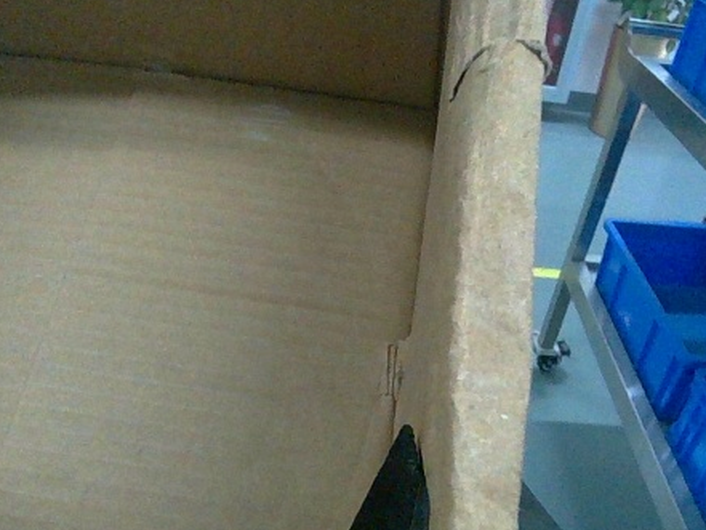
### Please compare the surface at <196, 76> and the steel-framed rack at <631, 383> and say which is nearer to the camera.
The surface at <196, 76>

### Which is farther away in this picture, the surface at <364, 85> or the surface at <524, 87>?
The surface at <364, 85>

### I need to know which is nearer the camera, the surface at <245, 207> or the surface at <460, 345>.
The surface at <460, 345>

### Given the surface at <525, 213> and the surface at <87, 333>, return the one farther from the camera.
The surface at <87, 333>

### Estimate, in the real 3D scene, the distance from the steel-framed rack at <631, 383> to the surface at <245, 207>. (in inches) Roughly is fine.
49 inches

